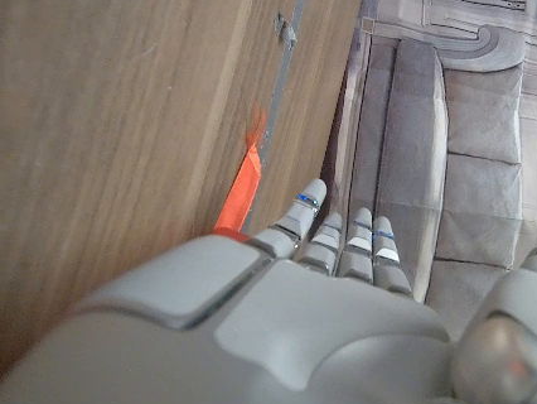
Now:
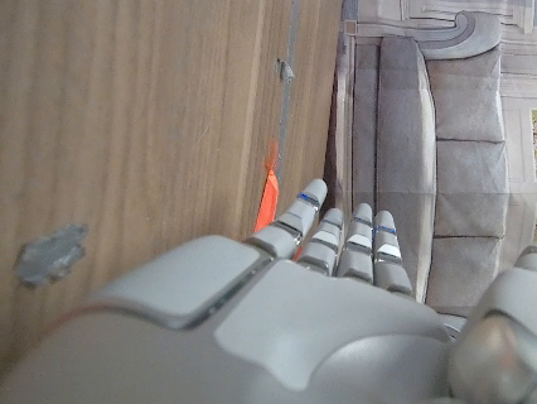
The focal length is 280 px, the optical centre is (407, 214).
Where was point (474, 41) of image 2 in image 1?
[496, 56]
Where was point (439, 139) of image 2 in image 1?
[450, 152]
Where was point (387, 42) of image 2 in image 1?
[405, 45]
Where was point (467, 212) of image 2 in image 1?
[473, 235]
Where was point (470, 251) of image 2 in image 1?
[473, 279]
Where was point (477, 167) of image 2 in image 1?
[489, 187]
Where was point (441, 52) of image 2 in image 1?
[461, 63]
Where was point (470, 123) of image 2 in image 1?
[486, 140]
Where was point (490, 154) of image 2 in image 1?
[505, 175]
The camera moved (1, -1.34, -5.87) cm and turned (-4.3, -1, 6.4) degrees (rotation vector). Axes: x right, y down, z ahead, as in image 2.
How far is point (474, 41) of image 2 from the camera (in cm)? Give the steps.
Match in image 1: (496, 56)
Lens distortion: small, but non-square pixels can throw off triangulation
Depth ≈ 60.1 cm
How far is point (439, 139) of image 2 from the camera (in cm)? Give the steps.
Match in image 1: (450, 152)
Lens distortion: small, but non-square pixels can throw off triangulation
Depth ≈ 57.4 cm
